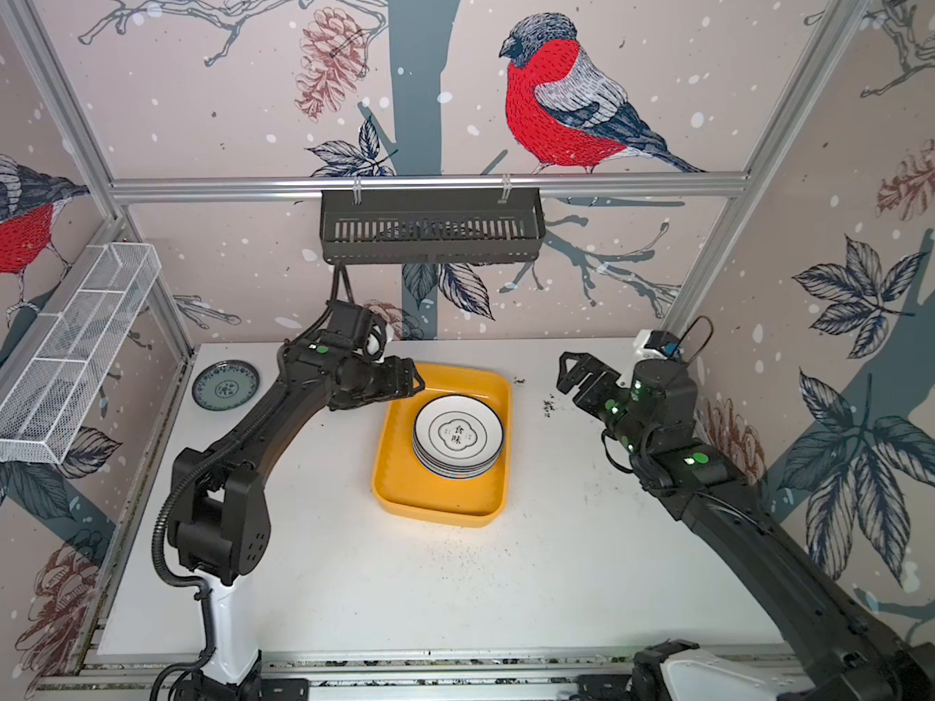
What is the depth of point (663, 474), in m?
0.554
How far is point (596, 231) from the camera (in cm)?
104.7
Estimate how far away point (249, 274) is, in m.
1.116
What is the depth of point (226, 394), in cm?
113.7
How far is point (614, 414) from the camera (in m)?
0.655
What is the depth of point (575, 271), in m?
1.127
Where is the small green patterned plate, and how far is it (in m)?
(227, 385), 1.151 m
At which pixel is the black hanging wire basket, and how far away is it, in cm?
(359, 226), 95.2 cm
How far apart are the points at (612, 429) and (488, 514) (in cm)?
29.8
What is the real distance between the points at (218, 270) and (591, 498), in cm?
91.4
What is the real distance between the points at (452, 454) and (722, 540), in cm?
48.3
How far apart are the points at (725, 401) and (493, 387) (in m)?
0.473
